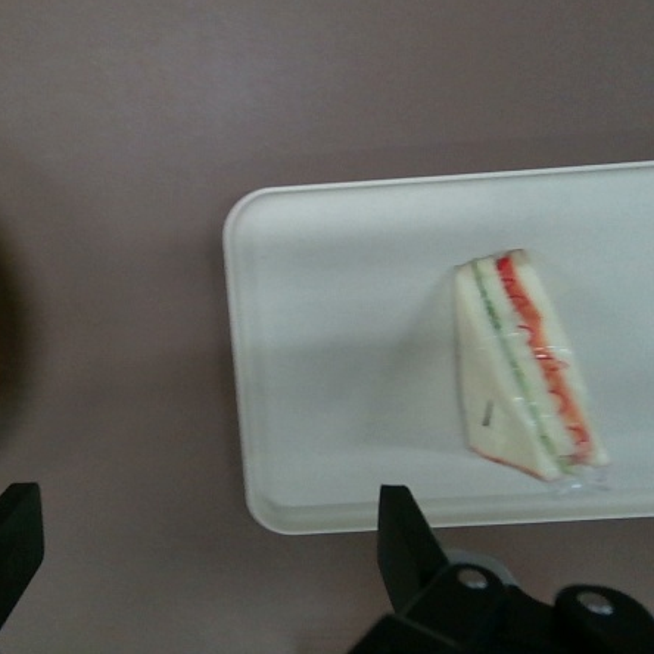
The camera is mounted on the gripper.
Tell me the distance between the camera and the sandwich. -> 34.2 centimetres
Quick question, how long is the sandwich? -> 14.6 centimetres
